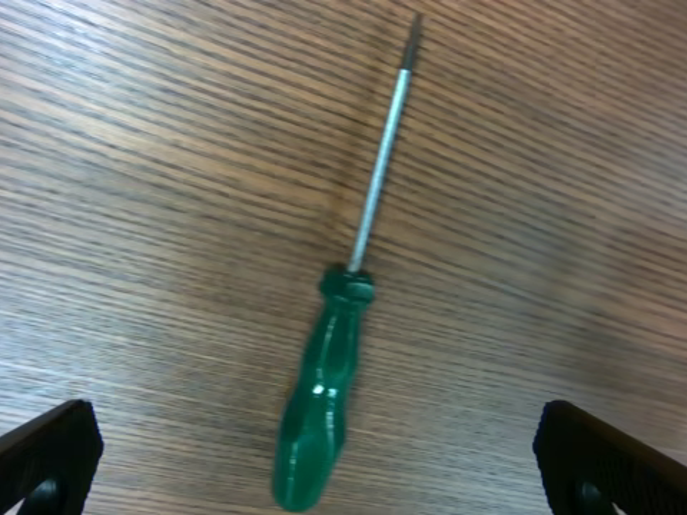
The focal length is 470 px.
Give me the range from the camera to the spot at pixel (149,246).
0.122 meters
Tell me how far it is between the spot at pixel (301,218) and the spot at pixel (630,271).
0.105 meters
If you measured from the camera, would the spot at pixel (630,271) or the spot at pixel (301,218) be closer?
the spot at pixel (301,218)
